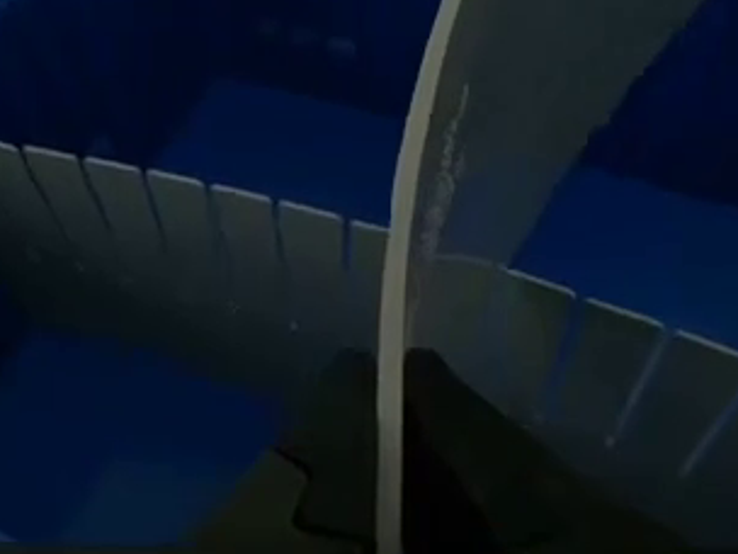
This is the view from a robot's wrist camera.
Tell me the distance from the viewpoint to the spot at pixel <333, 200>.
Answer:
Approx. 52.7 centimeters
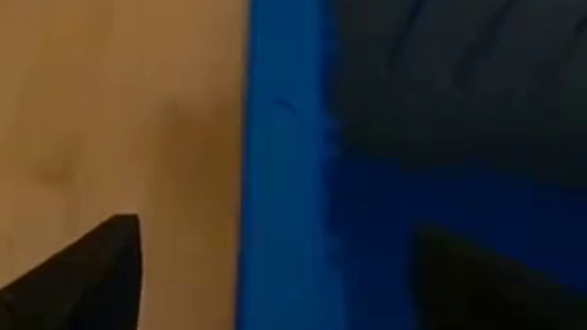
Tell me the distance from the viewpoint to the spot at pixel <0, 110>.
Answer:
Approx. 35.2 centimeters
